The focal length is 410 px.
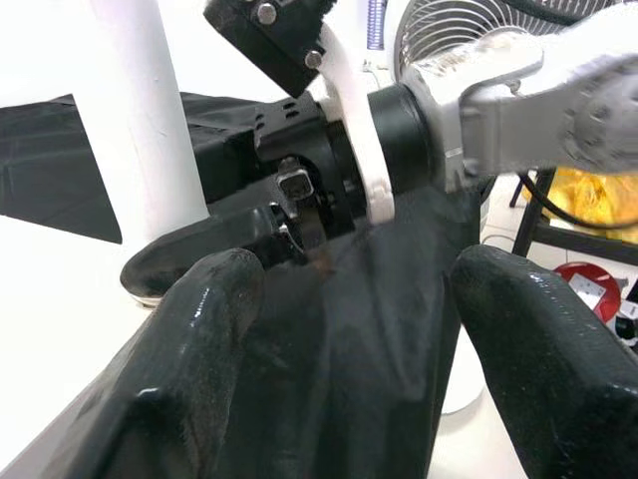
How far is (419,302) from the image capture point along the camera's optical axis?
243 mm

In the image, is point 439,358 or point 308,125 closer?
point 308,125

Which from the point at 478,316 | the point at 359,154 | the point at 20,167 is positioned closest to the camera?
the point at 478,316

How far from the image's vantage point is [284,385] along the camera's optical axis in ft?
0.655

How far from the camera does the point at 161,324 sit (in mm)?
65

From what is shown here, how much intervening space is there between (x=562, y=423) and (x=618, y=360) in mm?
12

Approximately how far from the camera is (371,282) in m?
0.257

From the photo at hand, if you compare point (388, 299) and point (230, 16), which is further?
point (388, 299)

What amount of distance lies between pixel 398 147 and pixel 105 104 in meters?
0.105

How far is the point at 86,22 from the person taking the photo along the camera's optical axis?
0.422 ft

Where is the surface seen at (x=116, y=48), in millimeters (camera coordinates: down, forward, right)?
(-62, 133, -68)

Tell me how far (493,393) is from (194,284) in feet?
0.209

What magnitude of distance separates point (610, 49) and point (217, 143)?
0.487 feet

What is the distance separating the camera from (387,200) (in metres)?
0.151

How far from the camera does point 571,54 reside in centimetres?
14.3

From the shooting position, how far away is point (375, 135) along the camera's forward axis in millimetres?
145

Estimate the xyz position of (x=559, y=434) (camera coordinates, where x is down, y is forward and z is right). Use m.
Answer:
(0.030, 0.061, 0.035)

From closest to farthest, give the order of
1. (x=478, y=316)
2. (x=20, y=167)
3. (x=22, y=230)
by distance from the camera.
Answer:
(x=478, y=316) → (x=22, y=230) → (x=20, y=167)

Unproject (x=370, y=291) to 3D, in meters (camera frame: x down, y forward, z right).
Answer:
(0.034, 0.252, 0.029)

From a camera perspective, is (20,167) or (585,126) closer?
(585,126)

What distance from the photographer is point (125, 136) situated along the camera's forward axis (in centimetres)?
14.2

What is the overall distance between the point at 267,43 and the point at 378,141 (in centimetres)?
5.2

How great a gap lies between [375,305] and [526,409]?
0.173 metres
